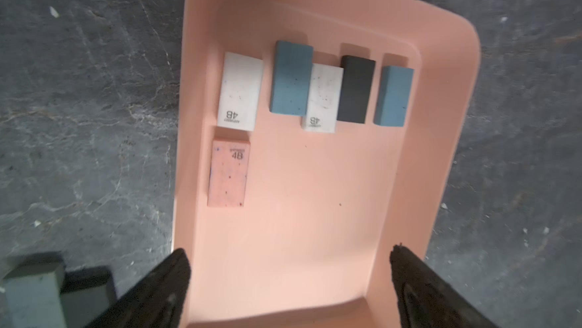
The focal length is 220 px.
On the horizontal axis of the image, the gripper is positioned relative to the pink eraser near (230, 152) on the right.
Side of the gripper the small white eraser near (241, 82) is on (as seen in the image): left
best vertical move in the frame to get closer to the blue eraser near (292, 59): up
